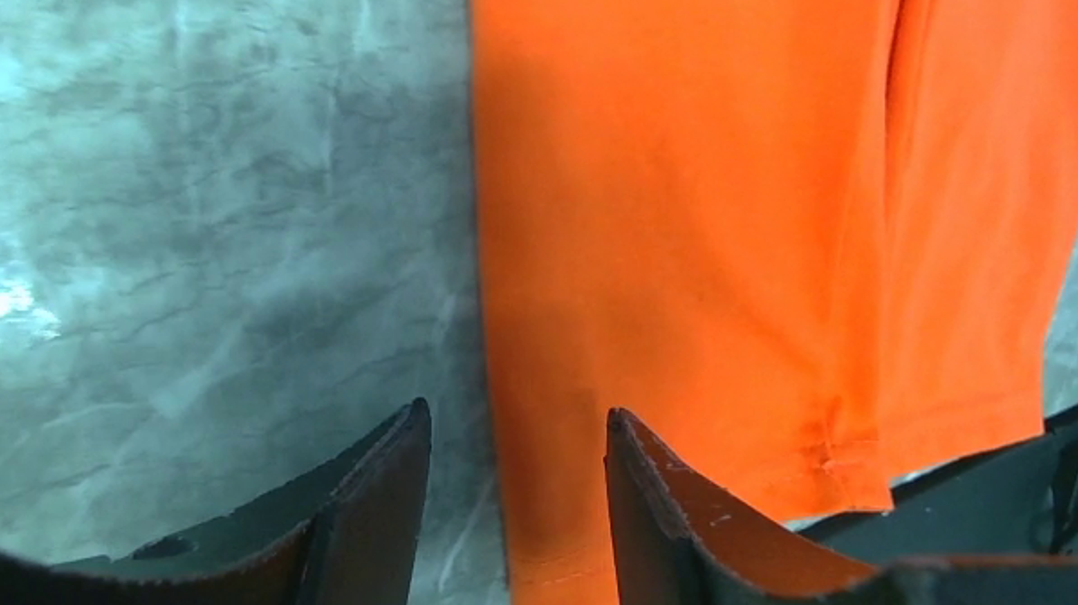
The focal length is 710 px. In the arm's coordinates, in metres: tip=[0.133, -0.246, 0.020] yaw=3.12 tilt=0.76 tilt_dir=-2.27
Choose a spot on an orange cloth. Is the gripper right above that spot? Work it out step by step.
Orange cloth: pixel (791, 134)
Going straight down, the gripper lands at: (493, 404)
Offset right in the picture ~ 0.079 m
Offset up in the picture ~ 0.058 m
Picture right, in the arm's axes = (cos(yaw), sin(yaw)) = (cos(3.12), sin(3.12)) = (-1.000, 0.022)
Picture up, in the arm's axes = (-sin(yaw), cos(yaw)) = (-0.022, -1.000)
Move = offset right * picture right + offset up * picture up = 0.079 * (-1.000, 0.022) + 0.058 * (-0.022, -1.000) = (-0.080, -0.056) m
Goal = tip + move = (0.133, -0.246) + (-0.080, -0.056) = (0.053, -0.302) m
Length of the move = sqrt((-0.080)**2 + (-0.056)**2) = 0.098 m
Lined up (within 0.02 m)? 0.098 >= 0.02, so no
